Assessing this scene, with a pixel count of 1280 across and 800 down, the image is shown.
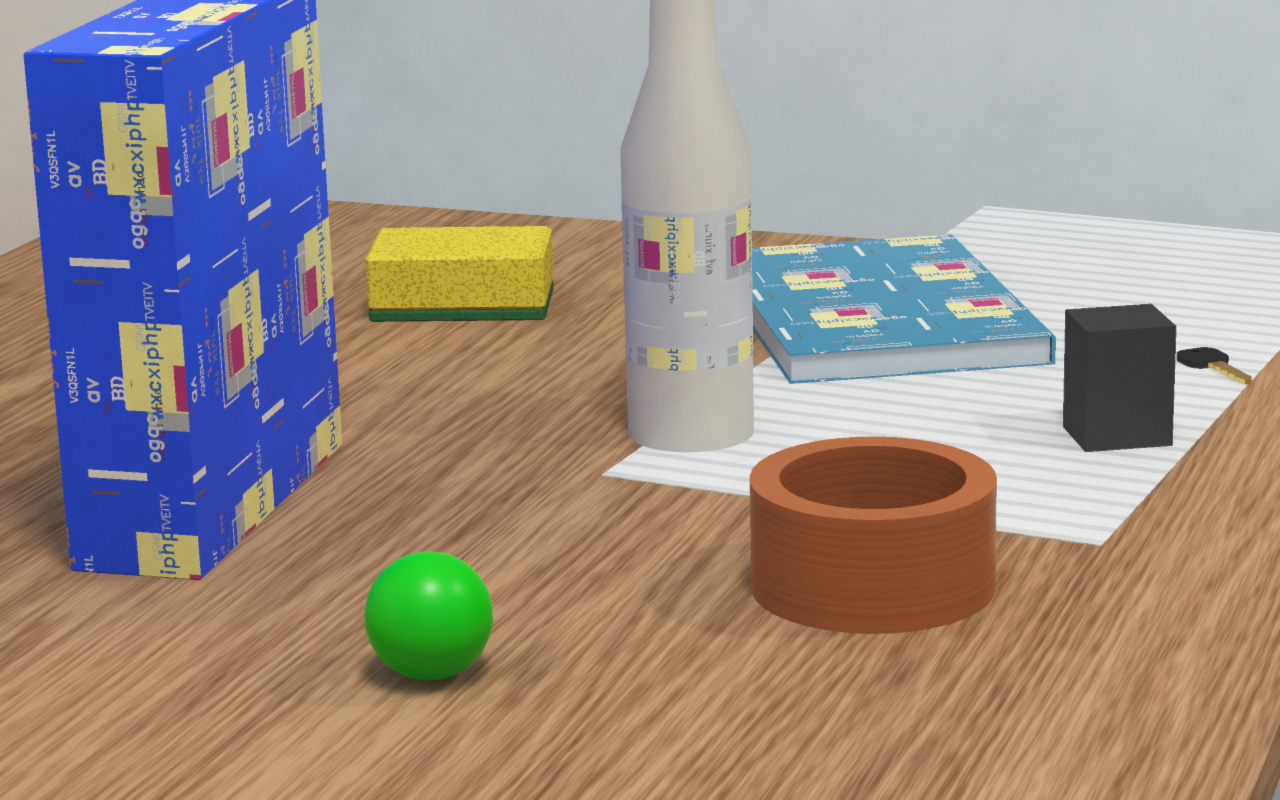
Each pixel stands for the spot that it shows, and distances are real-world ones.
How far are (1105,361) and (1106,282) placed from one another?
11.22 inches

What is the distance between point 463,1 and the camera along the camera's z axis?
2.053 m

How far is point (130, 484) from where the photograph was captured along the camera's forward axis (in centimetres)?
124.1

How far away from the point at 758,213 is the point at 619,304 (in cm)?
41.9

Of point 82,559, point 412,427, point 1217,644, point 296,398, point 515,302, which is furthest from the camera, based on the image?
point 515,302

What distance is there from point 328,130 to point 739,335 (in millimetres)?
805

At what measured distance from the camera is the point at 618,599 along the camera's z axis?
3.990 ft

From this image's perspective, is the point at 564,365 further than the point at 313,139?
Yes

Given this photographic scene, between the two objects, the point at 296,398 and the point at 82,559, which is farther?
the point at 296,398

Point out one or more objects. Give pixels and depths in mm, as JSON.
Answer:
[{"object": "ball", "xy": [428, 615], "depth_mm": 1115}, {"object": "sponge", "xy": [460, 274], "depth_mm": 1590}]

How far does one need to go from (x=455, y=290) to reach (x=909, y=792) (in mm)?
618

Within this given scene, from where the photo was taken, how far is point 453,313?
1.597 m

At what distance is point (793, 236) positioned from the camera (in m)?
1.747

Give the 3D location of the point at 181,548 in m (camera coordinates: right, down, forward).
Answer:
(-0.192, 0.062, 1.245)

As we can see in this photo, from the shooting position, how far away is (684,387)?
54.14 inches

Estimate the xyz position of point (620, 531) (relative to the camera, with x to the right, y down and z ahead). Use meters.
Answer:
(-0.008, 0.057, 1.290)

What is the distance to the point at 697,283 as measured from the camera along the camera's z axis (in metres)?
1.360

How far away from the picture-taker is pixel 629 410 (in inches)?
55.18
